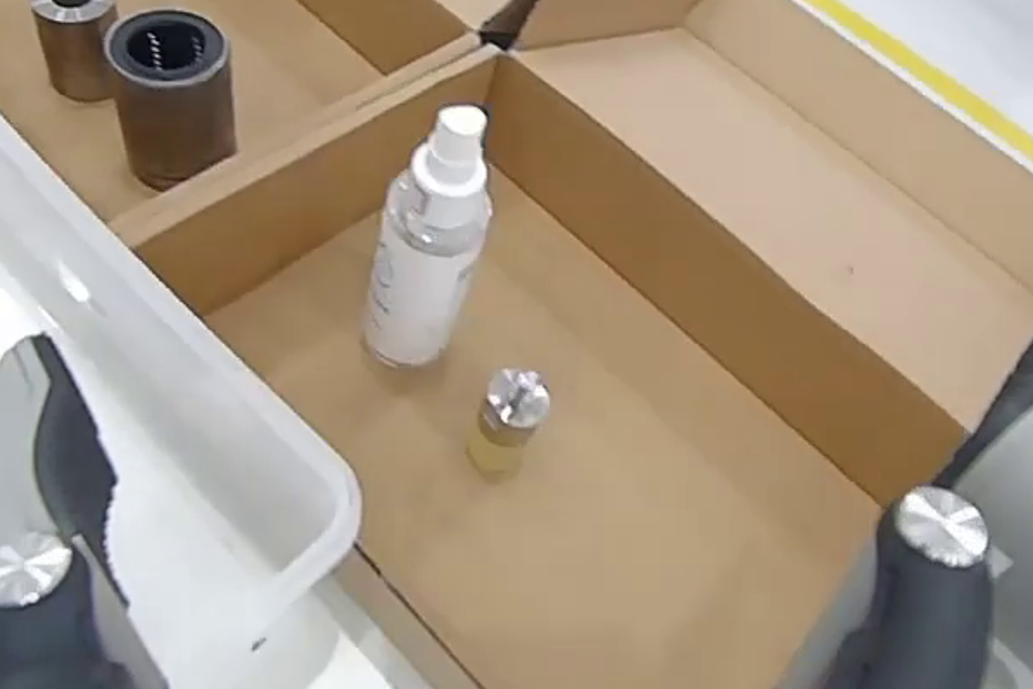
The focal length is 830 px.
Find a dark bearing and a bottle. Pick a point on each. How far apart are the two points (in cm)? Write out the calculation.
Dark bearing: at (170, 95), depth ≈ 34.7 cm
Bottle: at (427, 252), depth ≈ 30.9 cm
Difference in the image plane ≈ 13.3 cm
Depth difference = 34.7 − 30.9 = 3.8 cm
Straight-line distance = √(difference in the image plane² + depth difference²) = √(13.3² + 3.8²) = 13.8 cm
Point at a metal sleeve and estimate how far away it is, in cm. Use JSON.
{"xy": [73, 35], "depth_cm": 38.0}
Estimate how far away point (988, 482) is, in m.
0.086
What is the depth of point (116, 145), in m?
0.399
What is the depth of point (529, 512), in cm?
34.7
